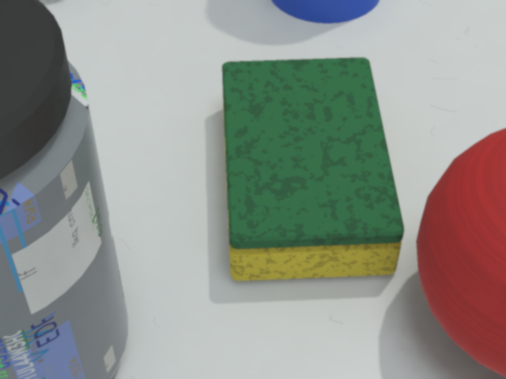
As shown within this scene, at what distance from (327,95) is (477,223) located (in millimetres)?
103

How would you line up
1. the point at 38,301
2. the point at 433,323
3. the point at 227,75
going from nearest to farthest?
1. the point at 38,301
2. the point at 433,323
3. the point at 227,75

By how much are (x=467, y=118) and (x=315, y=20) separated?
83 mm

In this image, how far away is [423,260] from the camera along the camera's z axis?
26.3cm

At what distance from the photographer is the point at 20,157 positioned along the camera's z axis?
0.192 m

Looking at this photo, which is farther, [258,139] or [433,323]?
[258,139]

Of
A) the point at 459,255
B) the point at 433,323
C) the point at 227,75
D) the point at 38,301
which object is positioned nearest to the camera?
the point at 38,301

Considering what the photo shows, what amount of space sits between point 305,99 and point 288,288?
0.071m

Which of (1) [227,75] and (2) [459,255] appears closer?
(2) [459,255]

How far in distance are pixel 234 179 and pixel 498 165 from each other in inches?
3.61

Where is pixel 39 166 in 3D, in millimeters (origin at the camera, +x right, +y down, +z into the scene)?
(-47, -5, 200)

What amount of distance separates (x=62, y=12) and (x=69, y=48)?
0.084 ft

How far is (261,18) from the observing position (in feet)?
1.307

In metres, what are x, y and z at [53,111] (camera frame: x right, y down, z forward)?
(-0.044, -0.017, 0.197)

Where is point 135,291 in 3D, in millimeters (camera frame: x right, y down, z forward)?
(-39, 34, 302)

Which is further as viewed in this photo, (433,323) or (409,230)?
(409,230)

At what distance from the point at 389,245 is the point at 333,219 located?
0.021 metres

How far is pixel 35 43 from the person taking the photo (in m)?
0.201

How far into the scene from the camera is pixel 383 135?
0.317 meters

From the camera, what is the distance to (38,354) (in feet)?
0.774

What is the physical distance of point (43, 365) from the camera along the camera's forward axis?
0.240 meters

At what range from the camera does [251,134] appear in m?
0.317

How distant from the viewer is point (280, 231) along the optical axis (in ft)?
0.946
